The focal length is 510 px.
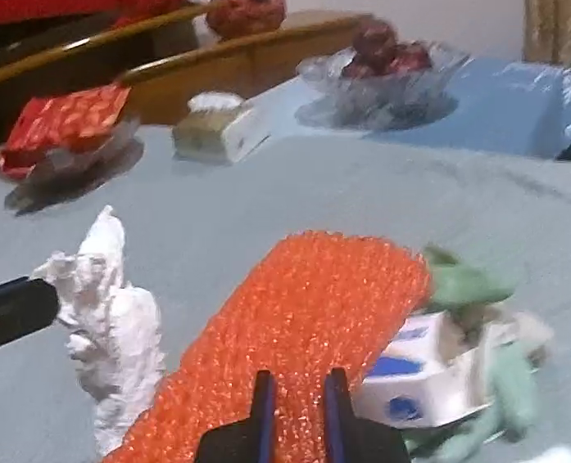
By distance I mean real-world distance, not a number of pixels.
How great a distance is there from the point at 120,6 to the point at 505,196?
123.2 centimetres

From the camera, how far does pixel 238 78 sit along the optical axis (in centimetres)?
143.3

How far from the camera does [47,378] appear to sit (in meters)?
0.37

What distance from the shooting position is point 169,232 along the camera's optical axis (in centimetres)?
55.1

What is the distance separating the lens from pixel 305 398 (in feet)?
0.44

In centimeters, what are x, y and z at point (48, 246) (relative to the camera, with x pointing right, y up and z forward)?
(-29.5, -1.6, 58.0)

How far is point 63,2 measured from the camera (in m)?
1.25

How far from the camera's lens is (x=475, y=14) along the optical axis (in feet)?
7.08

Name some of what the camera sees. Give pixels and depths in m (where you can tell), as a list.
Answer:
- green glove (510, 393): 0.235 m
- alcohol-pad box (412, 385): 0.225 m
- orange foam fruit net (299, 312)

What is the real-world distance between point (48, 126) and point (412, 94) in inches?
22.22

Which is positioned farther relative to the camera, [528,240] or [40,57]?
[40,57]

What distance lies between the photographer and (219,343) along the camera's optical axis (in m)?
0.16

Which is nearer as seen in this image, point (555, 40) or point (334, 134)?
point (334, 134)

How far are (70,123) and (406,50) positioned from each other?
0.54m

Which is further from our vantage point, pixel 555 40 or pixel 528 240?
pixel 555 40

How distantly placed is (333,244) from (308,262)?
0.49 inches

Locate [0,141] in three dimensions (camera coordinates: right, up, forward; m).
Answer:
(-0.822, 0.267, 1.275)

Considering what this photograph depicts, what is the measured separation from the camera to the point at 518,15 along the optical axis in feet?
7.42
